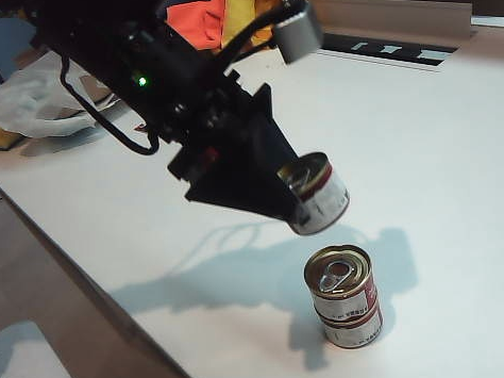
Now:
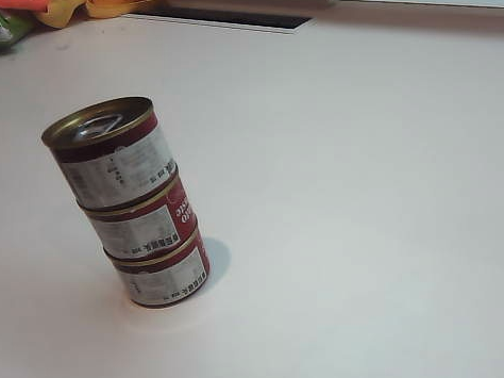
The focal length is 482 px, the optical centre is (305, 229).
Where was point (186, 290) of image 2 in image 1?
[368, 339]
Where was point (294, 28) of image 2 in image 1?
[437, 64]
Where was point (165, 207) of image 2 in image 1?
[363, 291]
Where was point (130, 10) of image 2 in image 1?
hidden
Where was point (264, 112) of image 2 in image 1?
[414, 166]
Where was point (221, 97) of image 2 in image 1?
[376, 148]
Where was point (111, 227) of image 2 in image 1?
[326, 302]
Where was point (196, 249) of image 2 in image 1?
[376, 312]
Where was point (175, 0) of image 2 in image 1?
[325, 26]
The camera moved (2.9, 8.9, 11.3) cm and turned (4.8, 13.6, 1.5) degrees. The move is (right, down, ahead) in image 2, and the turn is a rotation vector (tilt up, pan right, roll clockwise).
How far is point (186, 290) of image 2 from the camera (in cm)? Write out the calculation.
Same point in image 1: (368, 339)
Lens distortion: small
Without the rotation = (368, 339) rotated by (-4.8, -13.6, -1.5) degrees = (257, 382)
Disparity in y = 382 - 290 = 92 px
Pixels from centre = 382 - 229 = 153 px
Depth = (focal length * move down - pixels from centre * move ahead) / disparity = (482 * 8.9 - 153 * 11.3) / 92 = (4289.8 - 1728.9) / 92 = 2560.9 / 92 = 27.8 cm
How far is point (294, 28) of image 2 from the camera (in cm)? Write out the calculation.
Same point in image 1: (437, 64)
Lens distortion: small
Without the rotation = (437, 64) rotated by (-4.8, -13.6, -1.5) degrees = (314, 111)
Disparity in y = 111 - 28 = 83 px
Pixels from centre = 111 - 229 = -118 px
Depth = (focal length * move down - pixels from centre * move ahead) / disparity = (482 * 8.9 - (-118) * 11.3) / 83 = (4289.8 - (-1333.4)) / 83 = 5623.2 / 83 = 67.7 cm
